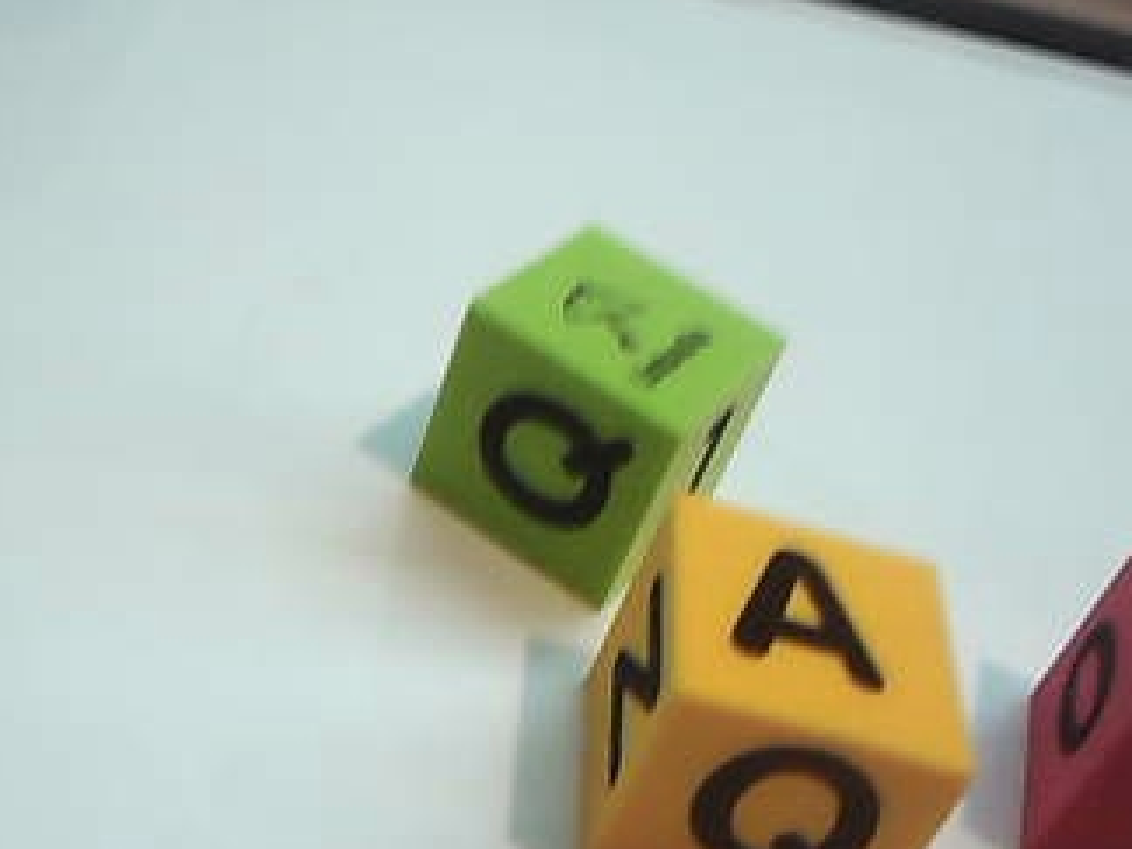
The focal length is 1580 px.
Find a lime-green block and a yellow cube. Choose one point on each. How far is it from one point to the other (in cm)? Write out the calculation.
Lime-green block: pixel (599, 393), depth ≈ 30.9 cm
Yellow cube: pixel (777, 735), depth ≈ 25.1 cm
Gap in the image plane ≈ 5.8 cm
Depth gap = 30.9 − 25.1 = 5.8 cm
Distance = √(gap in the image plane² + depth gap²) = √(5.8² + 5.8²) = 8.2 cm
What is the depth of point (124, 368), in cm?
35.2
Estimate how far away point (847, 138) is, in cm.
55.1
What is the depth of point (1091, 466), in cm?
42.6
